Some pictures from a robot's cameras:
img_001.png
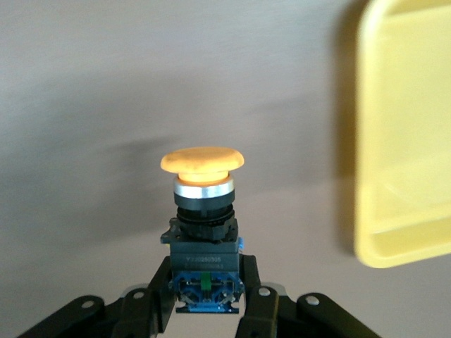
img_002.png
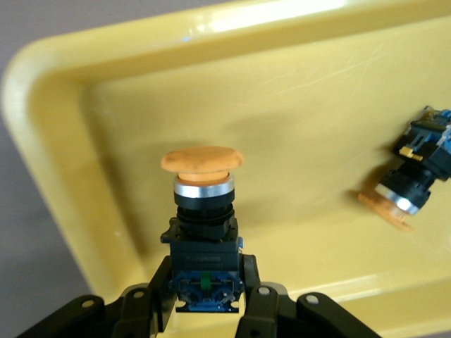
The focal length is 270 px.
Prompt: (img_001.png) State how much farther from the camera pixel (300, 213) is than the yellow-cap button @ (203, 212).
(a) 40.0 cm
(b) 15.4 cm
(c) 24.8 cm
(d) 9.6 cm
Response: b

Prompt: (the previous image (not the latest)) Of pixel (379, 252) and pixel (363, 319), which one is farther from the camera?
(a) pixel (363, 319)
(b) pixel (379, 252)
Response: a

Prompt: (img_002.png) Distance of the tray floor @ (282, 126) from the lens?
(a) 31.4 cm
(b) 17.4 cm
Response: b

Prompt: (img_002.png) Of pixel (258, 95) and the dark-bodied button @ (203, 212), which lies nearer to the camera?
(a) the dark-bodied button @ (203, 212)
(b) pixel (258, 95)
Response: a

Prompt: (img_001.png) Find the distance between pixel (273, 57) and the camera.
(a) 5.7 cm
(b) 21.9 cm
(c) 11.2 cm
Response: b

